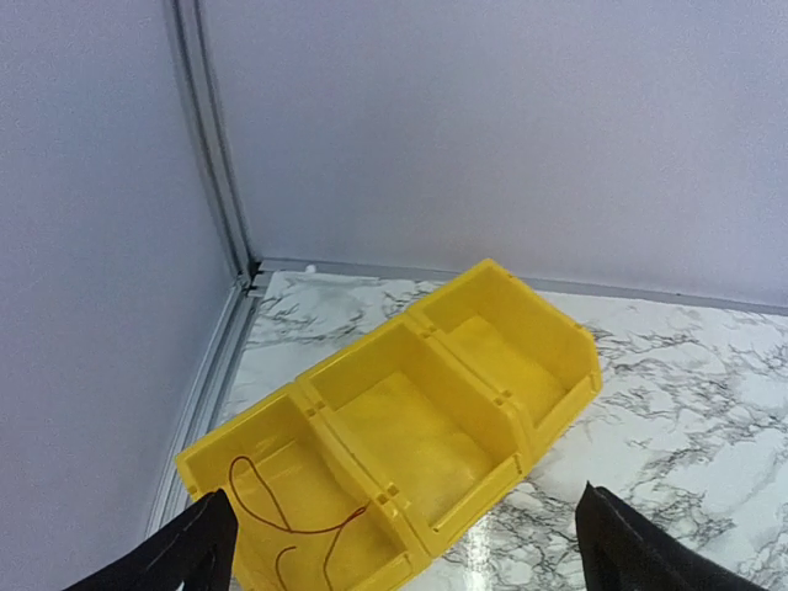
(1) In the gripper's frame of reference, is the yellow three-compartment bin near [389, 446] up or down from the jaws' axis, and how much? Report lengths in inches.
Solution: Move the gripper 7.4 inches down.
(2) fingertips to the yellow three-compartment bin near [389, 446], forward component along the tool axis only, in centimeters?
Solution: The yellow three-compartment bin near [389, 446]: 22.1 centimeters.
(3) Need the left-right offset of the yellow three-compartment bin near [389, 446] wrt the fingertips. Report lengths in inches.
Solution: From here, 0.5 inches left.
